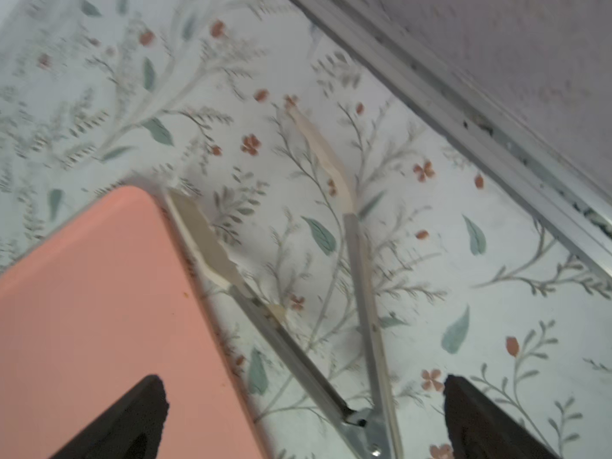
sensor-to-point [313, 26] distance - 23 cm
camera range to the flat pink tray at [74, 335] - 26 cm
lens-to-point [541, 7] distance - 16 cm
